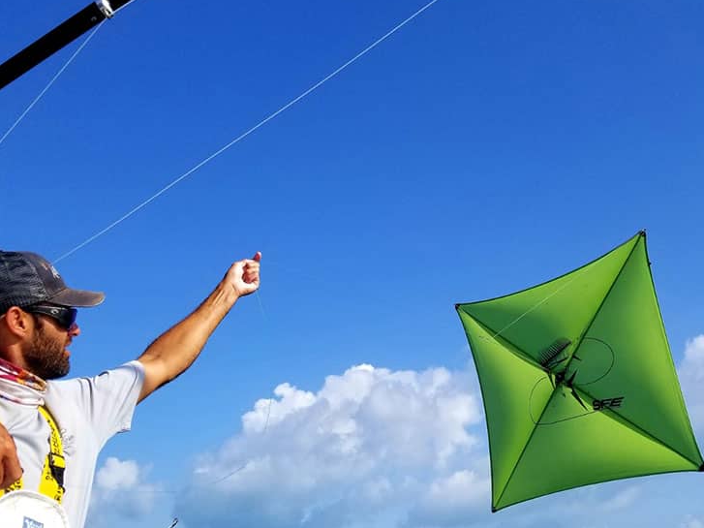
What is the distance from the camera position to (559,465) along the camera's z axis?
1096 cm

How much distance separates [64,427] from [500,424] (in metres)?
10.3

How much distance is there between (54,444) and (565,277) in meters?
10.0

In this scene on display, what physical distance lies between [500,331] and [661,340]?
8.21 feet

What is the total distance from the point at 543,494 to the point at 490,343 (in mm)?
2566

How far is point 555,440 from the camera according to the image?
1081 cm

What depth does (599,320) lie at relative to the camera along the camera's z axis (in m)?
10.9

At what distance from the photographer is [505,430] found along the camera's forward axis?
11412 mm

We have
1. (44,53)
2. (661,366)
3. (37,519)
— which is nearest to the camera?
(37,519)

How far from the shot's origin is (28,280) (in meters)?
1.98

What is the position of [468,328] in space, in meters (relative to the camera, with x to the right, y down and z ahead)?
(1.99, 1.11, 11.97)

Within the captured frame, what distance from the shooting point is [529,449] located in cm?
1103

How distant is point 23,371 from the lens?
192 cm

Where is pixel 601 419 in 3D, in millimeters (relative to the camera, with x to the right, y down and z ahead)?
(3843, 2400, 10604)

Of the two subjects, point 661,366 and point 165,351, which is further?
point 661,366

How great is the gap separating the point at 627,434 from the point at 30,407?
406 inches

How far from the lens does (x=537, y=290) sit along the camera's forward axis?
11.2 m

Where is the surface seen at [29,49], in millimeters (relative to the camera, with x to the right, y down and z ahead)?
(-929, -616, 2168)

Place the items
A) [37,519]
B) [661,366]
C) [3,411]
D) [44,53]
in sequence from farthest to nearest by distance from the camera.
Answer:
[661,366]
[44,53]
[3,411]
[37,519]

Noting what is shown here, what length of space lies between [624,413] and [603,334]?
1225mm

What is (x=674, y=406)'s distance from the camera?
1018 centimetres

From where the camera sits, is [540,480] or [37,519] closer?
[37,519]

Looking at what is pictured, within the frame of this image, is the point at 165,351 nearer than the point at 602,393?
Yes
